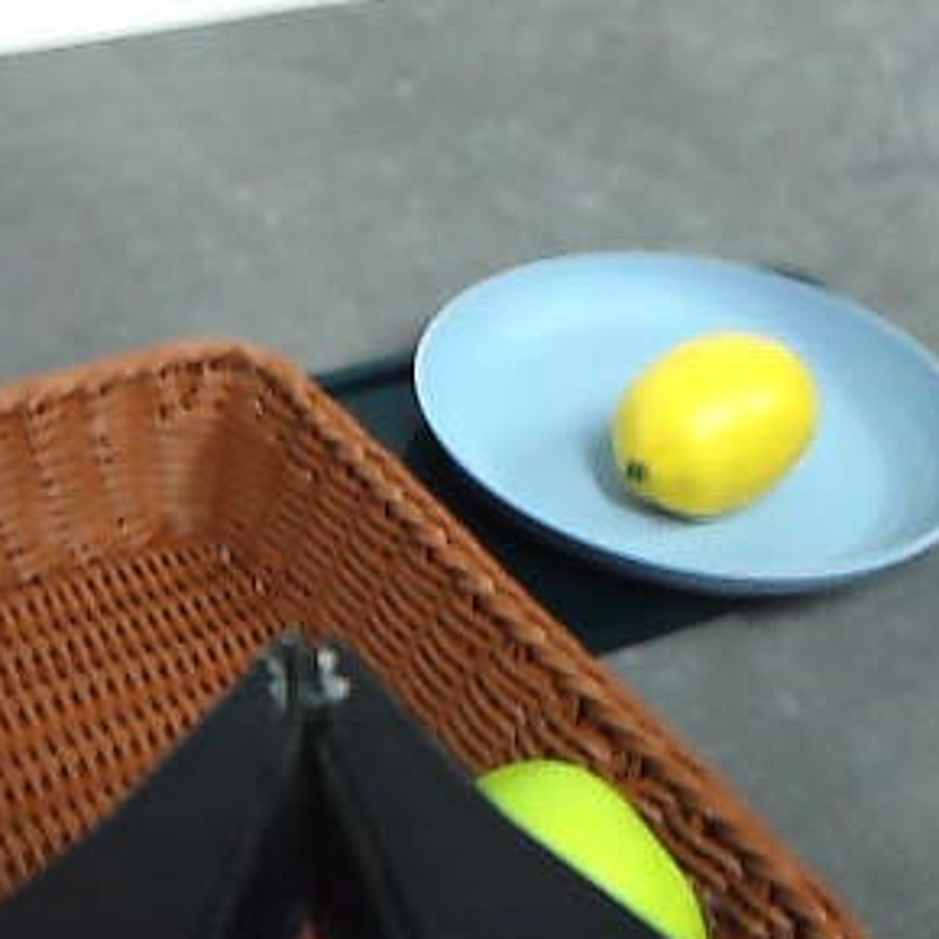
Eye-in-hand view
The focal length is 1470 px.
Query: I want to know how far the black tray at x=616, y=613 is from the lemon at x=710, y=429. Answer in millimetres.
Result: 69 mm
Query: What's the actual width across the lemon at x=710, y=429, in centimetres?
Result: 7.4 cm
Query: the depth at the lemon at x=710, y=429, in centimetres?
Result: 48.9 cm
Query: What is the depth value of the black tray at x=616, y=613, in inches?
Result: 18.9 in
